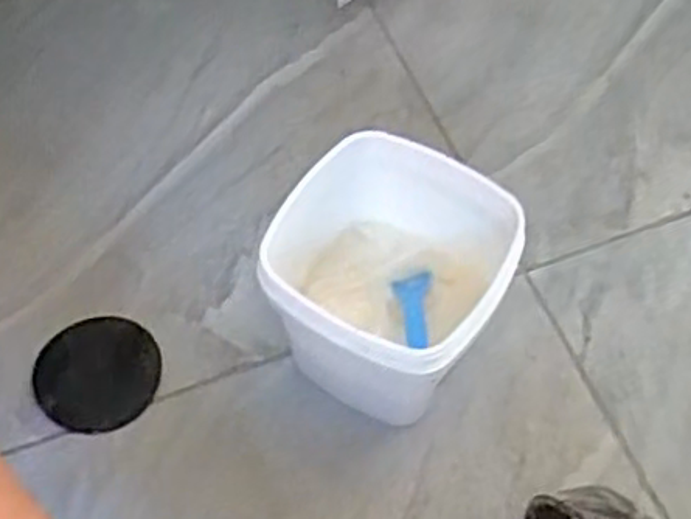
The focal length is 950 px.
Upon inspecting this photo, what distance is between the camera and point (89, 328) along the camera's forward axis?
478mm

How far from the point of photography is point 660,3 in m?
0.597

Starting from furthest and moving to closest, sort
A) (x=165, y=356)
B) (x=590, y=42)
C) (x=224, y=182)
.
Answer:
(x=590, y=42) → (x=224, y=182) → (x=165, y=356)

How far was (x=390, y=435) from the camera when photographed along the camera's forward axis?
0.450 metres

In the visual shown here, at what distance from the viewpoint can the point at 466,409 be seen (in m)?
0.458

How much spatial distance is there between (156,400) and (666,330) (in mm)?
256

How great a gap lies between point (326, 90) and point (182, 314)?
0.532ft

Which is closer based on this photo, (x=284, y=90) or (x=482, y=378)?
(x=482, y=378)

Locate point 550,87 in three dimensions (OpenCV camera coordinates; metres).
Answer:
(0.121, -0.101, 0.559)

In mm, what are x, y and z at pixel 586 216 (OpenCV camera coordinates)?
(130, -23, 515)

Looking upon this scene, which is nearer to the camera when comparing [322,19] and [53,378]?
[53,378]

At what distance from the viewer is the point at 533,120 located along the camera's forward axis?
0.549 m

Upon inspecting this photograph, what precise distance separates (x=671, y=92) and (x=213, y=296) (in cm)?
29.5

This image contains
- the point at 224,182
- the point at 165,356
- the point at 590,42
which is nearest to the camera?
the point at 165,356

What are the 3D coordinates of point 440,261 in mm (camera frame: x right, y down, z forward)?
(45, 1, 451)

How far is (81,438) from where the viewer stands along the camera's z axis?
17.69 inches

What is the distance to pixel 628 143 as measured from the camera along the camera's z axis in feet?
1.772

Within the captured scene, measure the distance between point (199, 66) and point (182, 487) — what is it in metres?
0.263

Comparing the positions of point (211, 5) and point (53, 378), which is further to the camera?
point (211, 5)

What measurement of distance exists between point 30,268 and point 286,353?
14.7 cm

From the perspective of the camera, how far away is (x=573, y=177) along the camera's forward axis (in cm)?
52.8

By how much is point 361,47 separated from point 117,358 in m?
0.245

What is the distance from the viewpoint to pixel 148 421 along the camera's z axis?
45.7cm
